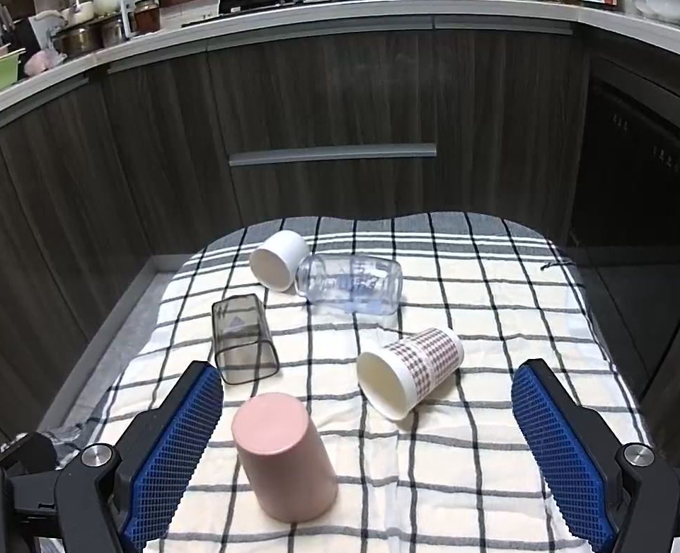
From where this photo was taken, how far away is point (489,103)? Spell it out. One hundred two centimetres
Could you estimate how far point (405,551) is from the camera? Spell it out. Thirty centimetres
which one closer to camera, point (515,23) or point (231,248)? Point (231,248)
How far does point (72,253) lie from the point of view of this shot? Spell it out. One hundred six centimetres
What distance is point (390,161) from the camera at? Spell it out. One hundred sixteen centimetres
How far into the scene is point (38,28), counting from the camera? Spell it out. One hundred twenty centimetres
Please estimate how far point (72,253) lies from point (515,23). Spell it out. One hundred thirty-two centimetres
